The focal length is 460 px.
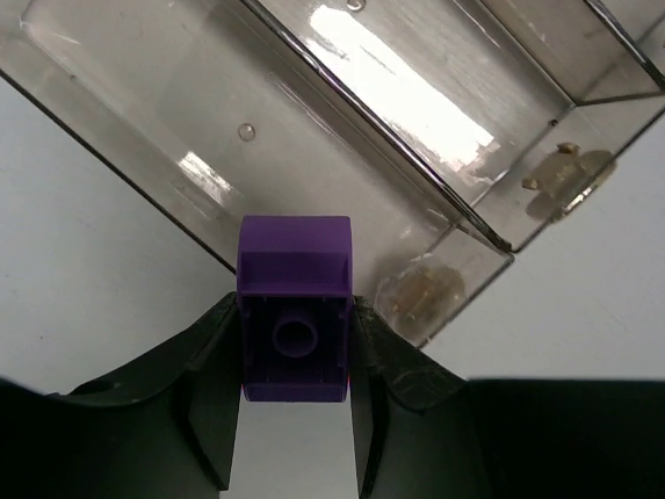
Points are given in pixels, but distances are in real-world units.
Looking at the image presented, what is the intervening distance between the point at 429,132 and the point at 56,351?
0.233 meters

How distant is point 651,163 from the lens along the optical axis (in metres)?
0.235

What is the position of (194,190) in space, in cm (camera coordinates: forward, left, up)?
(22.9, 7.0, 3.0)

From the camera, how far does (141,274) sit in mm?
238

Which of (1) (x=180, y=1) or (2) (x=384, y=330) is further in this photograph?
(1) (x=180, y=1)

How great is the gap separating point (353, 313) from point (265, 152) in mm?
126

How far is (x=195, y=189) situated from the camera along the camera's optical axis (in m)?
0.229

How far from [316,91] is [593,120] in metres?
0.123

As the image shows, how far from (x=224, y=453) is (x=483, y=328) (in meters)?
0.180

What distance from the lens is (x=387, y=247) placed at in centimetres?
23.8

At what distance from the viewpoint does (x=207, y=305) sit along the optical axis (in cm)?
24.3

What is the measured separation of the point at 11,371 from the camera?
24.8 cm

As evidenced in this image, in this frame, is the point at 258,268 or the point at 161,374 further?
the point at 258,268

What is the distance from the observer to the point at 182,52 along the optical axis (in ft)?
0.701

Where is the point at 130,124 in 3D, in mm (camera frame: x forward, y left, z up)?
(220, 99, 61)

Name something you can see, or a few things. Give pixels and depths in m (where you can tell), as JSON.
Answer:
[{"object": "purple lego", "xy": [295, 313], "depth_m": 0.131}, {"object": "clear containers", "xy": [334, 122]}]

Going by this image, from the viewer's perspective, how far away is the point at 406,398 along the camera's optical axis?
6.7 cm

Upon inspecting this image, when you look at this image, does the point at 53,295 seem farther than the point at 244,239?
Yes
